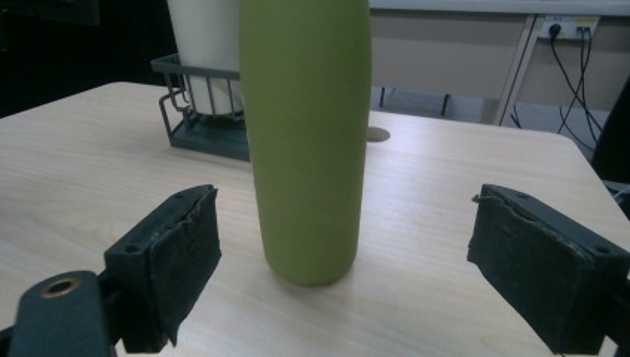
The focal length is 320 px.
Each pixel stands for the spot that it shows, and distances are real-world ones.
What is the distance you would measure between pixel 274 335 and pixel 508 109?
5.243ft

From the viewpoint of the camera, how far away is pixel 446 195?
31.7cm

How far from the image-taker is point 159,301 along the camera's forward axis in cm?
6.7

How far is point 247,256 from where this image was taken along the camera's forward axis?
0.825 ft

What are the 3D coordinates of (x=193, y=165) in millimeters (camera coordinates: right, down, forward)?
(-139, -14, 371)

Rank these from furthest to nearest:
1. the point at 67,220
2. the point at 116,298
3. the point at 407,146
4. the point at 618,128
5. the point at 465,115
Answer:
the point at 465,115, the point at 618,128, the point at 407,146, the point at 67,220, the point at 116,298

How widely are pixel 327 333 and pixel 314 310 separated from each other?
0.018m

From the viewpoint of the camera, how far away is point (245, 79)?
0.522 ft

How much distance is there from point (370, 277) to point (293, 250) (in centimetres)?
6.6

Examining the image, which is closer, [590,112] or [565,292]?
[565,292]

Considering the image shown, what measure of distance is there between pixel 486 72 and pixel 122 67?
148.3cm

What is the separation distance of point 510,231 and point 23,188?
0.435 meters

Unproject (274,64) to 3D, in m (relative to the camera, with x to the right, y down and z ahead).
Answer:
(-0.018, -0.051, 0.144)

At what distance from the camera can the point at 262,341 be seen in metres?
0.194

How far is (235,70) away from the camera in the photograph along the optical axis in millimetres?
351

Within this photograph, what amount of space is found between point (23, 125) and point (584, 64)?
1.719 metres

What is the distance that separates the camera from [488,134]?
43.4 cm

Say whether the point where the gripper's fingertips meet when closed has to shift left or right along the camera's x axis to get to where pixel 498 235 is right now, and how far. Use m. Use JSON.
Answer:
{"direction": "right", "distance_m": 0.041}

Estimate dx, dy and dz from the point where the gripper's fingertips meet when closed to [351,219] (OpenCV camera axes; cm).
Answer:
(1.4, 1.9, 9.3)

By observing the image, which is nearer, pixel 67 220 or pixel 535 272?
pixel 535 272

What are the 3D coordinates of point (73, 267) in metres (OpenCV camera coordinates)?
(-0.183, 0.067, 0.243)

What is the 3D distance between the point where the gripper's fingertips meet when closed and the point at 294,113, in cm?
5.9

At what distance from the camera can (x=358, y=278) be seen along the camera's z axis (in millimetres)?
234

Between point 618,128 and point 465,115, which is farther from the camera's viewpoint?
point 465,115

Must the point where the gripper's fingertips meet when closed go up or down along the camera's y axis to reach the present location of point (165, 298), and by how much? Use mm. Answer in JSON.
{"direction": "down", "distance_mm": 19}

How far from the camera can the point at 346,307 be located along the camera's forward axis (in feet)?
0.701

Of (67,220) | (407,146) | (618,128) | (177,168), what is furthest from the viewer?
(618,128)
